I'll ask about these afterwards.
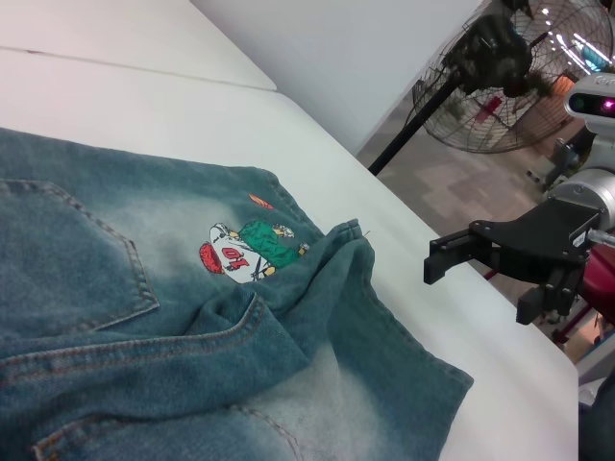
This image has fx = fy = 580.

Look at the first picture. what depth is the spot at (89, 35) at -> 635 millimeters
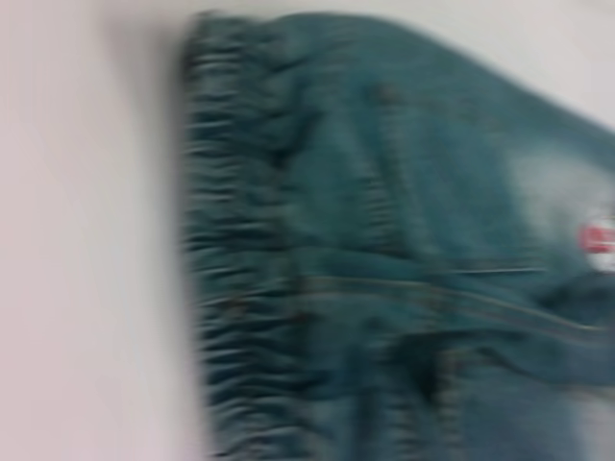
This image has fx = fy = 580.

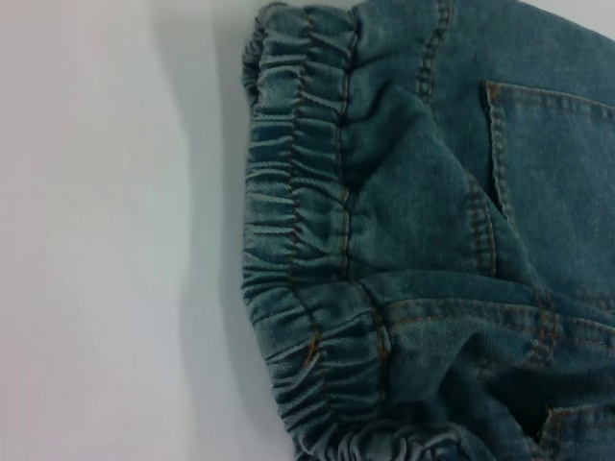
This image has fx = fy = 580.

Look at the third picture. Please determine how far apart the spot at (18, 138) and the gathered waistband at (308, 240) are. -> 112 millimeters
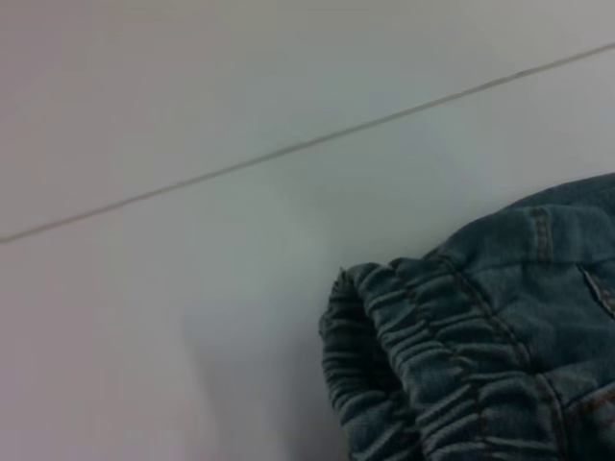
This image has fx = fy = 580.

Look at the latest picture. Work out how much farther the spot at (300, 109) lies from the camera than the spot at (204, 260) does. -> 81 millimeters
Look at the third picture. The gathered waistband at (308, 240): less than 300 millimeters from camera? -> yes
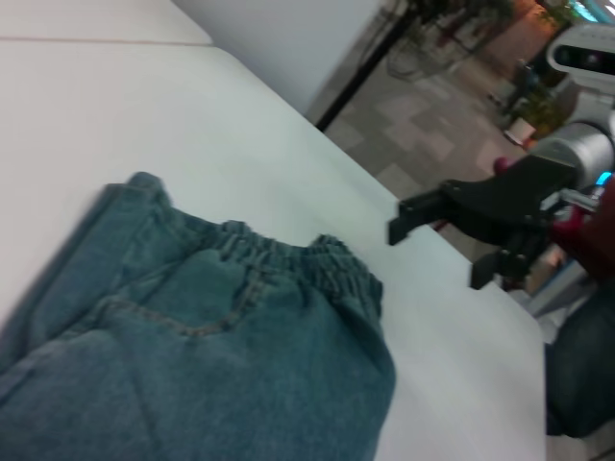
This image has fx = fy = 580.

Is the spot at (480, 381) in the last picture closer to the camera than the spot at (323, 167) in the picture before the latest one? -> no
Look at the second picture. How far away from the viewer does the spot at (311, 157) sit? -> 321 millimeters
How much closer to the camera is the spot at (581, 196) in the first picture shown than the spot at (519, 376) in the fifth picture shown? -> 107 millimeters
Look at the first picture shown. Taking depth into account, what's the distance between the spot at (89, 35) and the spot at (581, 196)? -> 520 millimeters
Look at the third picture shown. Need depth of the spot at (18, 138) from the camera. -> 208 millimeters
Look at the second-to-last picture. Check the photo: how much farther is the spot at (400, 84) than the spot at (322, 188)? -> 67 millimeters
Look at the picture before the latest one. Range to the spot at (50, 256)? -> 304 millimeters
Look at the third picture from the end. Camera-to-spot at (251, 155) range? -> 231 millimeters
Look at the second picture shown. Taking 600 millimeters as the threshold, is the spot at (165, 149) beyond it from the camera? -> no
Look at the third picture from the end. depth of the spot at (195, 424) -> 214 millimeters
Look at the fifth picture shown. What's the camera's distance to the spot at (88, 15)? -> 666 millimeters
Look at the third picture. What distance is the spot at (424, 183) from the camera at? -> 262 millimeters
